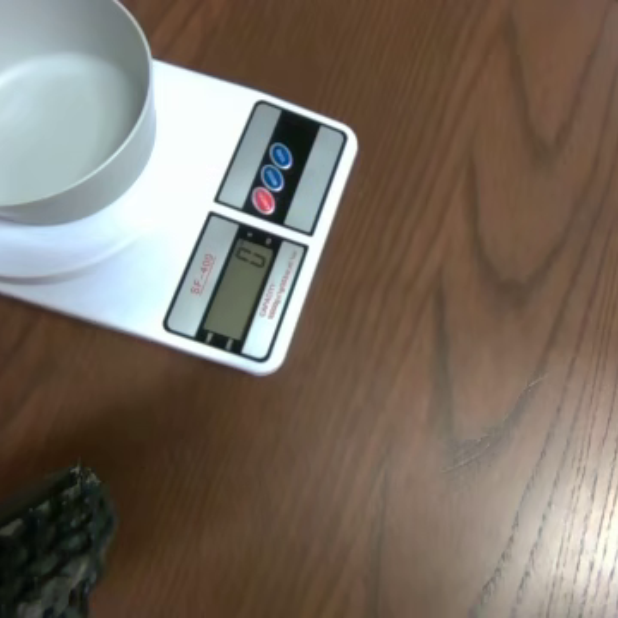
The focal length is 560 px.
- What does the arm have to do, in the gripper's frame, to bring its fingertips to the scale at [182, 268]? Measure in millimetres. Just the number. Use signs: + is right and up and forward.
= -99, -36, 198
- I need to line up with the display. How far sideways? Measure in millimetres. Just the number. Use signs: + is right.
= -66
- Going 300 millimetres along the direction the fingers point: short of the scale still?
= No
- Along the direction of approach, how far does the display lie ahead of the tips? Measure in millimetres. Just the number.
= 210
